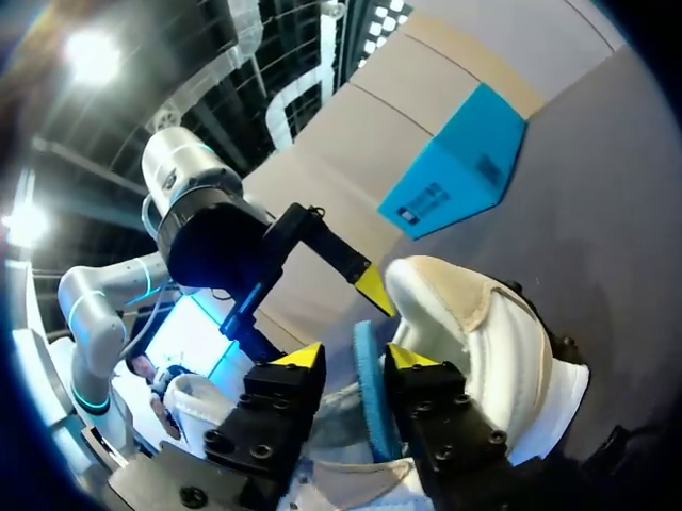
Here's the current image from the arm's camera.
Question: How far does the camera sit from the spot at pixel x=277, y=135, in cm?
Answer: Approximately 512.1 centimeters

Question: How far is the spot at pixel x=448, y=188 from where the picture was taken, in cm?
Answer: Approximately 34.7 centimeters

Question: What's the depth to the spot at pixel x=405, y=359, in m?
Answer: Approximately 0.092 meters

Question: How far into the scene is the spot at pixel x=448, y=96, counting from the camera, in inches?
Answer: Approximately 58.2 inches

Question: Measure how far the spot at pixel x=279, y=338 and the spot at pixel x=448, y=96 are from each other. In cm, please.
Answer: Approximately 263.9 centimeters

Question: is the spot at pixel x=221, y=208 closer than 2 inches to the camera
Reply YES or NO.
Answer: NO

